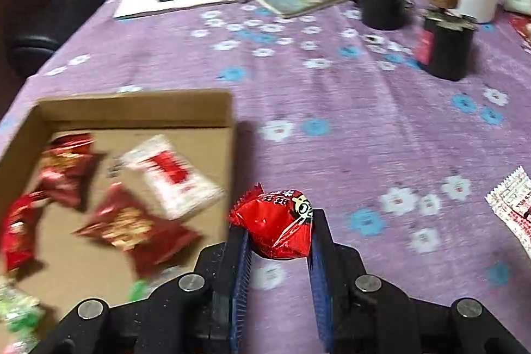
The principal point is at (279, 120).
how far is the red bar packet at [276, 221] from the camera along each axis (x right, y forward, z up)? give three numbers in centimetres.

(0.0, 11.1, -3.1)

